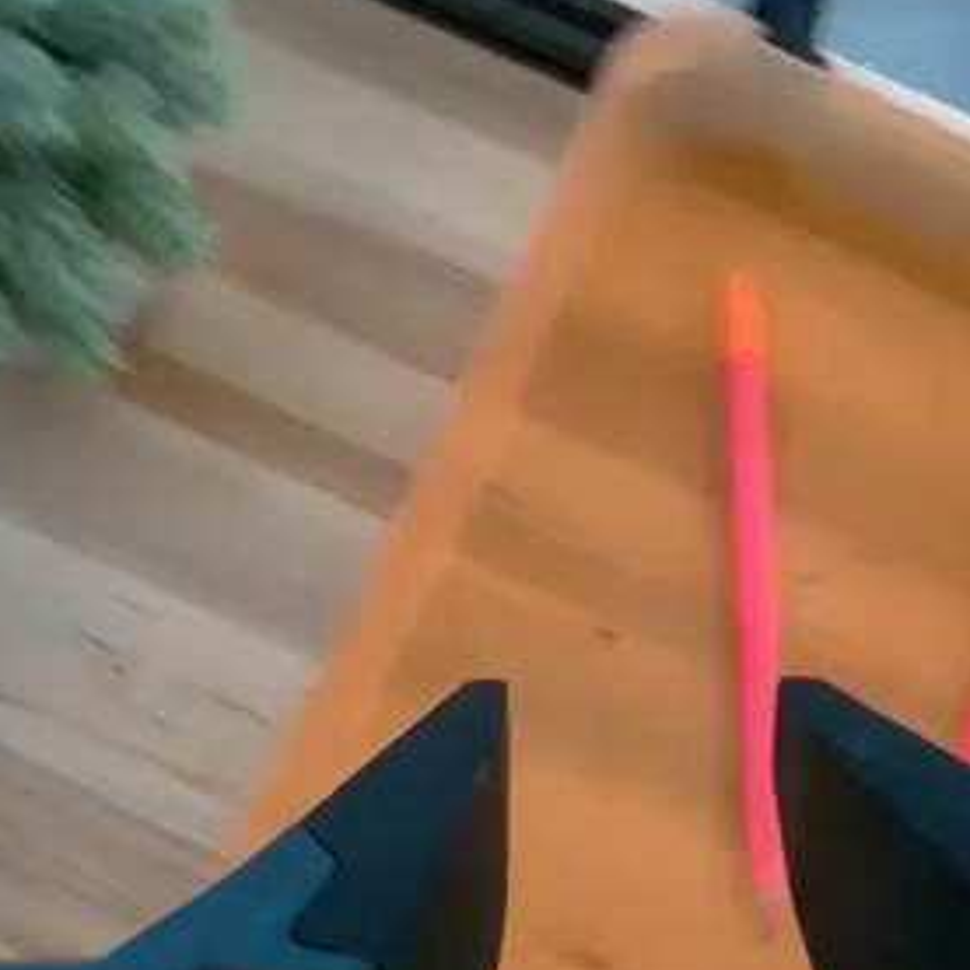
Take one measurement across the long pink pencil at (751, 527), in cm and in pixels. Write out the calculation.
Physical span ≈ 18.1 cm
Endpoints: (741, 278), (769, 914)
Span in pixels = √((769 − 741)² + (914 − 278)²) = 637 px
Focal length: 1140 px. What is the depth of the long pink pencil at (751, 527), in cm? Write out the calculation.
Depth = focal length × physical span ÷ span in pixels = 1140 × 18.1 ÷ 637 = 32.4 cm
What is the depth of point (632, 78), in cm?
28.3
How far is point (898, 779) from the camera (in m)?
0.082
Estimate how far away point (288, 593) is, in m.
0.323
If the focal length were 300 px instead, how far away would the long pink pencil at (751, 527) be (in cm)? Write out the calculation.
Depth = focal length × physical span ÷ span in pixels = 300 × 18.1 ÷ 637 = 8.5 cm
